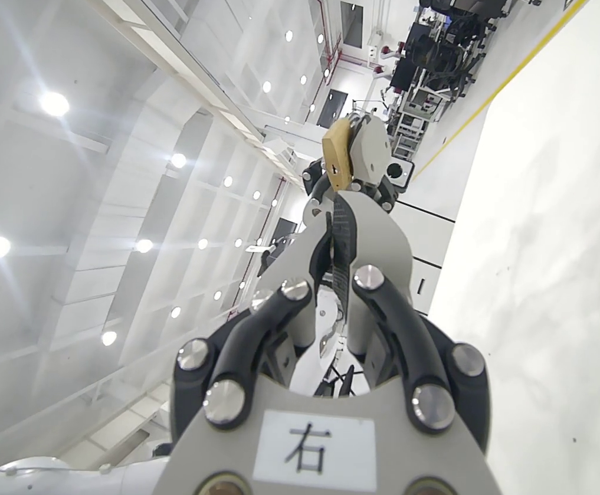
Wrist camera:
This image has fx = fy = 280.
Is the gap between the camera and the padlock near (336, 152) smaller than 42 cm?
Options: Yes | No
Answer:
Yes
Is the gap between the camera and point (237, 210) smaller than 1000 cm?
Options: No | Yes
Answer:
Yes
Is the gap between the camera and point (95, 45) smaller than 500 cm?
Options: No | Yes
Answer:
Yes
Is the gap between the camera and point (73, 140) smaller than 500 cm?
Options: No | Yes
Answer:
Yes
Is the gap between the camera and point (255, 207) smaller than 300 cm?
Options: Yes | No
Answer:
No
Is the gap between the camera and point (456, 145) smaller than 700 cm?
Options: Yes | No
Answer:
Yes
